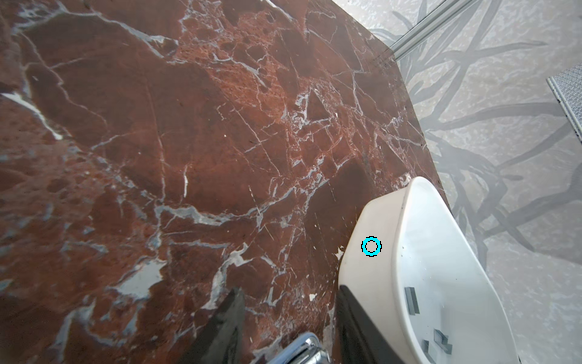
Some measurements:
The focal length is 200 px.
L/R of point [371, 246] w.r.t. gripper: right
